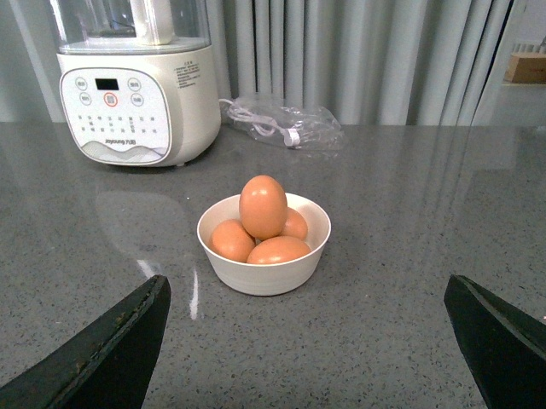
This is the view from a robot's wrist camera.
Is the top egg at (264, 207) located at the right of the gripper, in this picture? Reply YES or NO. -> NO.
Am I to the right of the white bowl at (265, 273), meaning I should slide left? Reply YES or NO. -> YES.
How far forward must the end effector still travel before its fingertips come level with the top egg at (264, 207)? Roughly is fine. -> Estimated 17 centimeters.
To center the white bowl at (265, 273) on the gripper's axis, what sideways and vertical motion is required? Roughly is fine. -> It's 1 centimeter to the left and 10 centimeters down in the gripper's frame.
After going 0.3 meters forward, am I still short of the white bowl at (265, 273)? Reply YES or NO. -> NO.
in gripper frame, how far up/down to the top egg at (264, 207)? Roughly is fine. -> The gripper's vertical error to the top egg at (264, 207), expressed in its own frame, is 7 centimeters down.
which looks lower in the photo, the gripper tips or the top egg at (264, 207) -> In the photo, the gripper tips appear lower than the top egg at (264, 207).
